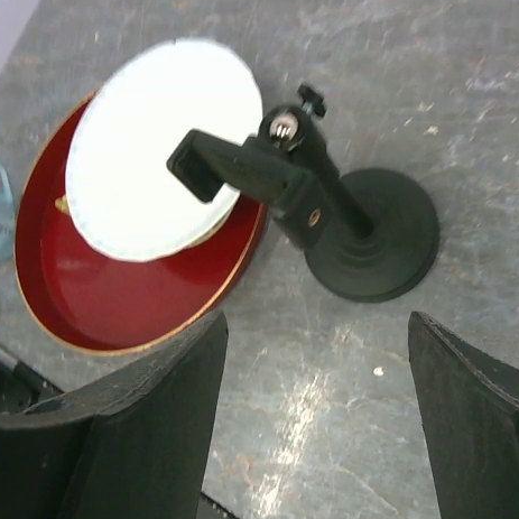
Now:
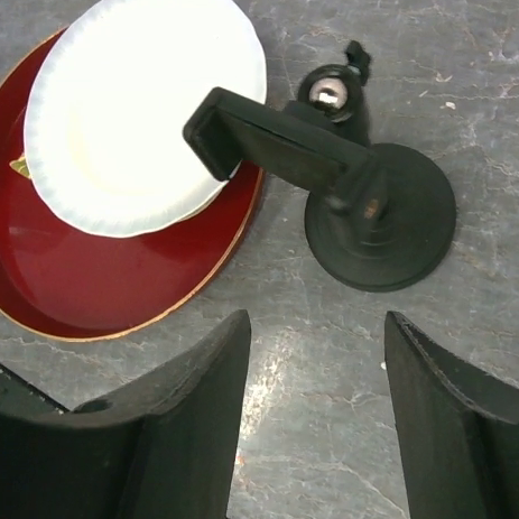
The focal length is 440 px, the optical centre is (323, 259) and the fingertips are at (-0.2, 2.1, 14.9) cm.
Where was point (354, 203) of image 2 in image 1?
[294, 212]
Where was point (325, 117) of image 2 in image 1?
[280, 145]
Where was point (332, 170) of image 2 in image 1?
[278, 187]
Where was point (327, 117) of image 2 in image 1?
[283, 145]
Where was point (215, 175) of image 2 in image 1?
[199, 198]
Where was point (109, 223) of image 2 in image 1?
[132, 249]
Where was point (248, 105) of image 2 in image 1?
[216, 141]
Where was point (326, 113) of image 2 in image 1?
[282, 143]
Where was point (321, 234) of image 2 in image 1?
[316, 253]
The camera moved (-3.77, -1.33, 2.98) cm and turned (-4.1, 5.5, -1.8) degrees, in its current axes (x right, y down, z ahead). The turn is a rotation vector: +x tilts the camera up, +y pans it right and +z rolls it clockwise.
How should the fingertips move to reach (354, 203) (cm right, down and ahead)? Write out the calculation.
Match in image 1: (294, 212)
Lens distortion: small
With the camera's turn undone = (294, 212) rotated by (4.1, -5.5, 1.8) degrees = (253, 178)
Disparity in x = 253 - 354 = -101 px
Pixels from centre = 253 - 323 = -70 px
Depth = (focal length * move right - pixels from centre * move ahead) / disparity = (440 * (-3.77) - (-70) * 2.98) / (-101) = (-1658.8 - (-208.6)) / (-101) = -1450.2 / (-101) = 14.4 cm
Right of the camera = (x - centre x) * depth / focal length = (354 - 323) * 14.4 / 440 = 1.0 cm
Down from the camera = (y - centre y) * depth / focal length = (203 - 259) * 14.4 / 440 = -1.8 cm
Offset = (right, down, depth) - fingertips = (1.0, -1.8, 14.4) - (-0.2, 2.1, 14.9) = (1.2, -3.9, -0.5) cm
Would the fingertips close on that exact spot? no
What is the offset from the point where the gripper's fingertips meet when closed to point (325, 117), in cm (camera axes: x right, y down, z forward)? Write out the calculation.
Match in image 1: (280, 145)
Lens distortion: small
With the camera's turn undone = (280, 145) rotated by (4.1, -5.5, 1.8) degrees = (240, 107)
Disparity in x = 240 - 325 = -85 px
Pixels from centre = 240 - 323 = -83 px
Depth = (focal length * move right - pixels from centre * move ahead) / disparity = (440 * (-3.77) - (-83) * 2.98) / (-85) = (-1658.8 - (-247.34)) / (-85) = -1411.46 / (-85) = 16.6 cm
Right of the camera = (x - centre x) * depth / focal length = (325 - 323) * 16.6 / 440 = 0.1 cm
Down from the camera = (y - centre y) * depth / focal length = (117 - 259) * 16.6 / 440 = -5.4 cm
Offset = (right, down, depth) - fingertips = (0.1, -5.4, 16.6) - (-0.2, 2.1, 14.9) = (0.3, -7.5, 1.7) cm
Would the fingertips close on that exact spot? no
